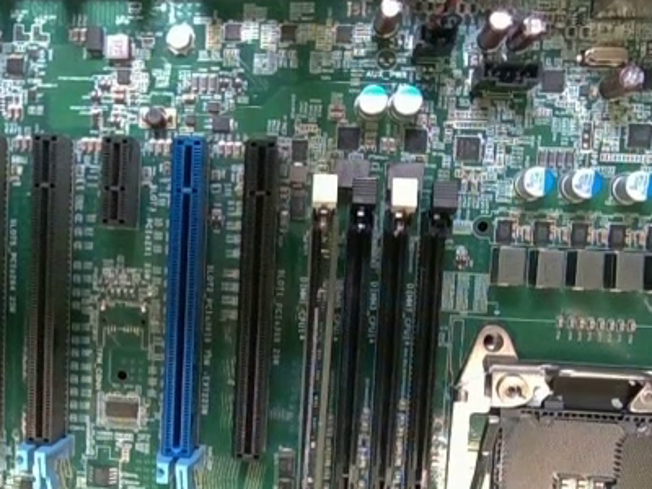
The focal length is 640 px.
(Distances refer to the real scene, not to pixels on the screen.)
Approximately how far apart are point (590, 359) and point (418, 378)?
0.161 ft

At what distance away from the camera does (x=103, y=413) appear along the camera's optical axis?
18.6 centimetres

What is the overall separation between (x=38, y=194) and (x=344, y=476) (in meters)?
0.12

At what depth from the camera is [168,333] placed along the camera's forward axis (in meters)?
0.18

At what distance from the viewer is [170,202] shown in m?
0.18

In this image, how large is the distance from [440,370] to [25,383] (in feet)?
0.41

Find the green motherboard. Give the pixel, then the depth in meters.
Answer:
(127, 315), 0.187 meters

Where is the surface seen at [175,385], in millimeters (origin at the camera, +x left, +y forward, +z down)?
(43, 178, 40)

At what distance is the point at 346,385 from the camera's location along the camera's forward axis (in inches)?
7.29

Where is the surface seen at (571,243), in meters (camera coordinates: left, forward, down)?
(-0.068, 0.188, 0.000)

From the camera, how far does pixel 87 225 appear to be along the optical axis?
0.19 m

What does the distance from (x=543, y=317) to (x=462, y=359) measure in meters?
0.03

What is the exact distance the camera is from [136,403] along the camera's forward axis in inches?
7.33

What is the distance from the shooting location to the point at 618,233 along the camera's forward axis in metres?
0.19

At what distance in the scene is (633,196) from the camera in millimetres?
181
